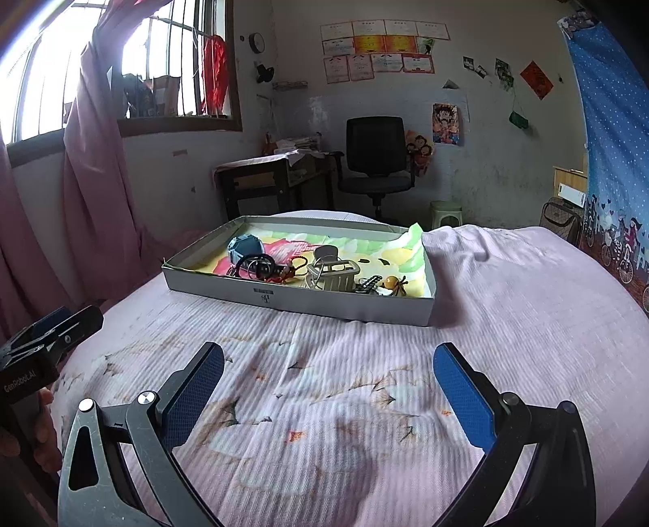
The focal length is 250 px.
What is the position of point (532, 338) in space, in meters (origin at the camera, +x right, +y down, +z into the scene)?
(0.231, 0.073, 0.201)

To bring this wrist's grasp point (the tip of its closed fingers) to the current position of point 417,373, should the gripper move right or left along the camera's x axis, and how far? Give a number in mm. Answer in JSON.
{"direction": "right", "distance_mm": 75}

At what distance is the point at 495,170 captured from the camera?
174.4cm

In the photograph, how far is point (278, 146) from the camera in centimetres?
157.4

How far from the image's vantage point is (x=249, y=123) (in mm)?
1378

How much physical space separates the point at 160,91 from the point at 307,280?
1.096 meters

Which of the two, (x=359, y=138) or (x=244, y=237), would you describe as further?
(x=359, y=138)

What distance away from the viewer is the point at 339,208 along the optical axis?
2229 millimetres

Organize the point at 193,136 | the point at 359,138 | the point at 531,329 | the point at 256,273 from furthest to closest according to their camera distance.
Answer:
1. the point at 359,138
2. the point at 193,136
3. the point at 256,273
4. the point at 531,329

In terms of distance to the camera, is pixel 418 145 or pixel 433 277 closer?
pixel 433 277

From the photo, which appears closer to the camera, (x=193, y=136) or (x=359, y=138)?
(x=193, y=136)

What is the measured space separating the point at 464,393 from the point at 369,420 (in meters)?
0.099

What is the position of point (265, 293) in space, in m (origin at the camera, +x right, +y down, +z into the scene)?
(-0.066, 0.022, 0.266)

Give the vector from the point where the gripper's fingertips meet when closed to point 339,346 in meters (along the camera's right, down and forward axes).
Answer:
(0.011, 0.031, 0.094)

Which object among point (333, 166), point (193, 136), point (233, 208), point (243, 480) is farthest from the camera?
point (333, 166)

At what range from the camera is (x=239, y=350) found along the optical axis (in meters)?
0.214

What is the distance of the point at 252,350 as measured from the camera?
21.7 cm

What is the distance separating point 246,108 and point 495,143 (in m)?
2.069

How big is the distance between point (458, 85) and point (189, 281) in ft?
7.921

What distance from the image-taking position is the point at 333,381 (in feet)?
0.636

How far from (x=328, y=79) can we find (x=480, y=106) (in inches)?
53.83

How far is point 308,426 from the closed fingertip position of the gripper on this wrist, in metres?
0.074

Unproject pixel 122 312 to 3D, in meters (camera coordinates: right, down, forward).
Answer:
(-0.288, 0.055, 0.264)

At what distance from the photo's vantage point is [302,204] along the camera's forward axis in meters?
2.235

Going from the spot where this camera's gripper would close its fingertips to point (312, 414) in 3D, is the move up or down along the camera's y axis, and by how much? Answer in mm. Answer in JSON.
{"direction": "down", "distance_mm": 66}

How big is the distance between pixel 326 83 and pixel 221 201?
58.70 inches

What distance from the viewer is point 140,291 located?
322mm
